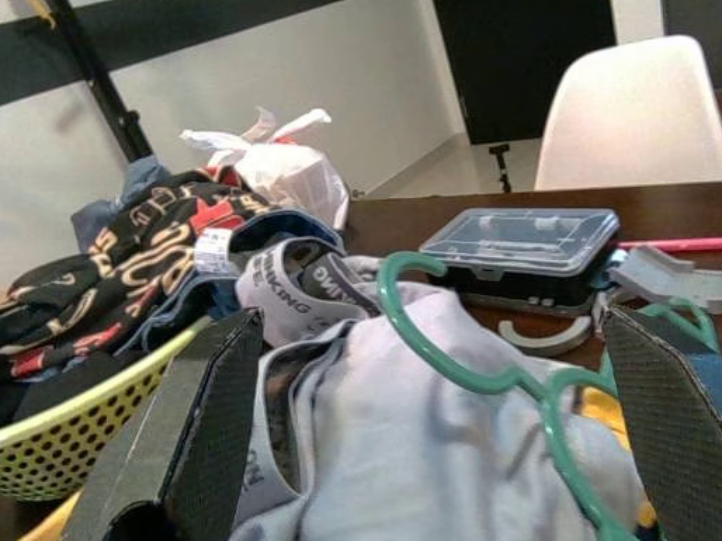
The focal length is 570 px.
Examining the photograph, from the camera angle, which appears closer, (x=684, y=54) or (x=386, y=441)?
(x=386, y=441)

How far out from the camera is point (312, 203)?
68.5 centimetres

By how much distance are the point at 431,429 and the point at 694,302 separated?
21.7 centimetres

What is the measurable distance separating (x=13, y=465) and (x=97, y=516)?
30.1 cm

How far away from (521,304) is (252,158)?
1.340 ft

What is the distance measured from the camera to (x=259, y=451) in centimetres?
19.2

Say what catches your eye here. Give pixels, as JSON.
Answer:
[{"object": "teal green hanger", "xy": [544, 399]}]

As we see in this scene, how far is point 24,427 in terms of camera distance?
0.299m

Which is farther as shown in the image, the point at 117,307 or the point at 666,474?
the point at 117,307

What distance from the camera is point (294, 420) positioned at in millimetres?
215

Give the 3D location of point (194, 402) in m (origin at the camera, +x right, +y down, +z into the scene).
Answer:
(-0.023, 0.018, 0.082)

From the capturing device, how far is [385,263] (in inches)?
8.61

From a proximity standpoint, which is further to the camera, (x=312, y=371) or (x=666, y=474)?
(x=312, y=371)

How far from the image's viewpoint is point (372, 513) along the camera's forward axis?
0.582ft

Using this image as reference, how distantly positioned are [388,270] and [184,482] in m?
0.149

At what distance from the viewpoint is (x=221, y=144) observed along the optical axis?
70.4 centimetres

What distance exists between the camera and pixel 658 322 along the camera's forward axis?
0.307ft

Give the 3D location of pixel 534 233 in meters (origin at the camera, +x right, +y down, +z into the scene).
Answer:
(0.128, -0.027, 0.416)
